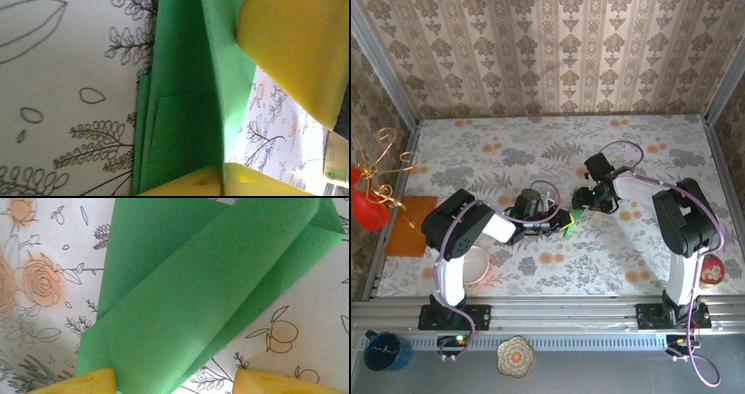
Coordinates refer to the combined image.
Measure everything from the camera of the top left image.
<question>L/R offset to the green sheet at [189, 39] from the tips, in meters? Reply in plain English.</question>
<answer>The TCP must translate sideways to align with the green sheet at [189, 39], by 0.011 m to the left.</answer>
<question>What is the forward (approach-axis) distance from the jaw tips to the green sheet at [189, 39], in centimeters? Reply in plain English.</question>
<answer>Depth-wise, along the approach, the green sheet at [189, 39] lies in front of the fingers by 1.6 cm.</answer>
